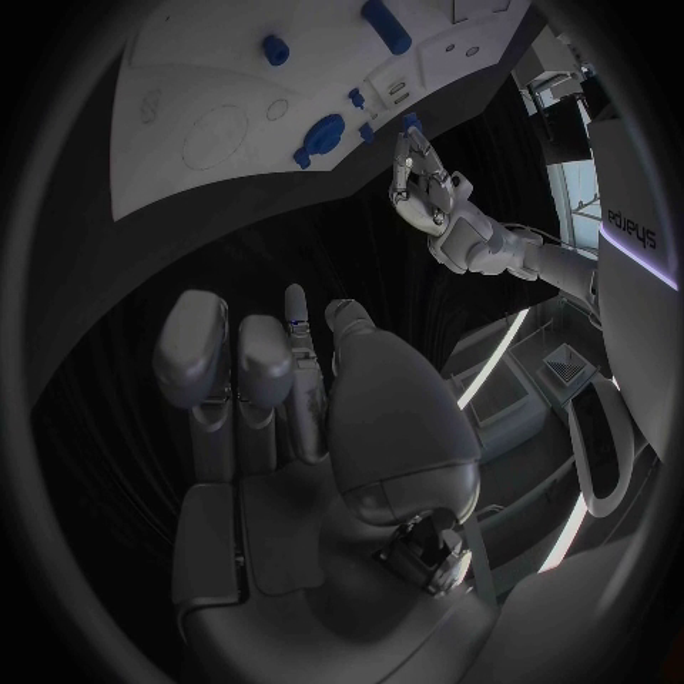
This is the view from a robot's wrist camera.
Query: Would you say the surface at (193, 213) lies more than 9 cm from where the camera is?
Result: Yes.
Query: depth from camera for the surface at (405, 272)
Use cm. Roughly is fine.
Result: 91 cm.
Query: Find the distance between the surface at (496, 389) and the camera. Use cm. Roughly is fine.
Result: 173 cm.
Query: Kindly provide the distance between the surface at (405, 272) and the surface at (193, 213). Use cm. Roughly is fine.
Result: 92 cm.
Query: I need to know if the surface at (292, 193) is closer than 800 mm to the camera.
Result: Yes.
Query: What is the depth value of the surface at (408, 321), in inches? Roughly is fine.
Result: 38 in.
